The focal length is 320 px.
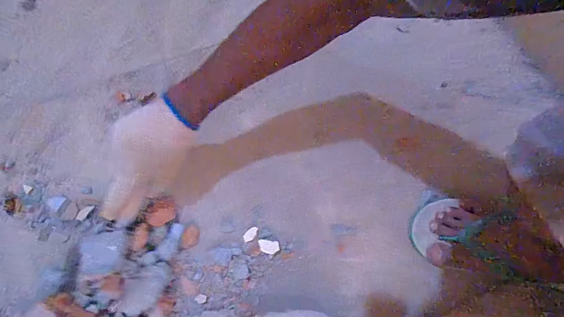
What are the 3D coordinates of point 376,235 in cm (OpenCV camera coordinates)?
(15.3, 12.6, 51.5)

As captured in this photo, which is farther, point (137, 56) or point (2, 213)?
point (137, 56)

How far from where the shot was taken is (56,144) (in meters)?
0.547

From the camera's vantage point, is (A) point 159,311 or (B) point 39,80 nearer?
(A) point 159,311

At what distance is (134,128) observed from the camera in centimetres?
56.1

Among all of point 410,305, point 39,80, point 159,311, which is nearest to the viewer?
point 159,311

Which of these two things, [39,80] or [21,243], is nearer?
[21,243]

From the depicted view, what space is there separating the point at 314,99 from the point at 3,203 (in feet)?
1.794

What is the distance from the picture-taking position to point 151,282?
1.456 ft

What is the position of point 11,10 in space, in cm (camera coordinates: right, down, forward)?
(-51.9, -28.4, 60.7)

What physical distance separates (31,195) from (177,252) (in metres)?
0.259

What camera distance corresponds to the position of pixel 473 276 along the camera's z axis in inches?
19.32

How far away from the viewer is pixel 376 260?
50.6 cm

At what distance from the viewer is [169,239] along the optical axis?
48.3 centimetres

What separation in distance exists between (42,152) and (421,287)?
2.176ft

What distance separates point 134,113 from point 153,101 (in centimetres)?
3.9

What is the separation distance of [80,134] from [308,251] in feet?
1.446

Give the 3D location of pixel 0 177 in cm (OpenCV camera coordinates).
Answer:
(-46.9, 3.1, 52.8)

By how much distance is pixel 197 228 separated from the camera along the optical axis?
503 mm

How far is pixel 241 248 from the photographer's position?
49.8 cm

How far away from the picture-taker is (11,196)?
0.512 metres

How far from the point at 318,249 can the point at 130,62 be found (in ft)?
1.633

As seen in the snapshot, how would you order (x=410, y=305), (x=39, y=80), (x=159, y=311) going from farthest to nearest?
(x=39, y=80)
(x=410, y=305)
(x=159, y=311)
